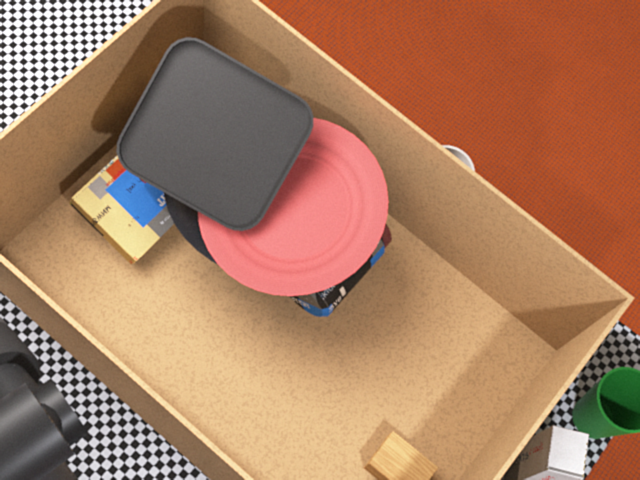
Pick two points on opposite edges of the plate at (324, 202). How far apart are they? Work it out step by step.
True size ≈ 20.4 cm
Edges: (233, 277), (376, 161)
Apparent size = √((376 - 233)² + (277 - 161)²) = 184 px
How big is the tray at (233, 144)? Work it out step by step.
True size ≈ 17.9 cm
Edges: (143, 93), (286, 175)
Apparent size = √((286 - 143)² + (175 - 93)²) = 165 px
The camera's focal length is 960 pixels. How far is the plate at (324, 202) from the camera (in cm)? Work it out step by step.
Depth = focal length · true size / apparent size = 960 · 20.4 / 184 = 106.4 cm
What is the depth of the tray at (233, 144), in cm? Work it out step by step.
Depth = focal length · true size / apparent size = 960 · 17.9 / 165 = 104.1 cm
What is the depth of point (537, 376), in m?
1.179
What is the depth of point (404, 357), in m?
1.173
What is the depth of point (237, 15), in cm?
112.3
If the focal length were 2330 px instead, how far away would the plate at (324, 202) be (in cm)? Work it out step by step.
Depth = focal length · true size / apparent size = 2330 · 20.4 / 184 = 258.3 cm
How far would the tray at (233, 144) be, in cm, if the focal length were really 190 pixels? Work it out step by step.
Depth = focal length · true size / apparent size = 190 · 17.9 / 165 = 20.6 cm
